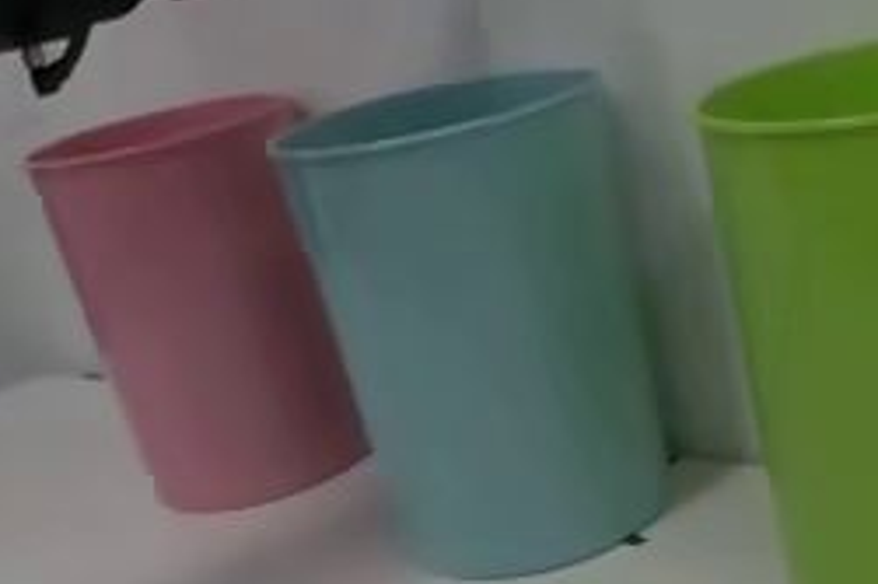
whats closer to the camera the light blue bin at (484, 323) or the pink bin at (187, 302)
light blue bin
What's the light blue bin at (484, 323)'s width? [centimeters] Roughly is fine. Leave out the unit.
14
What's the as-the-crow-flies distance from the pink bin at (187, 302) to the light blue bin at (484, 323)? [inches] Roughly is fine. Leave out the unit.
9
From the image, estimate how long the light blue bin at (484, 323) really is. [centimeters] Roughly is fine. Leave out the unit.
25
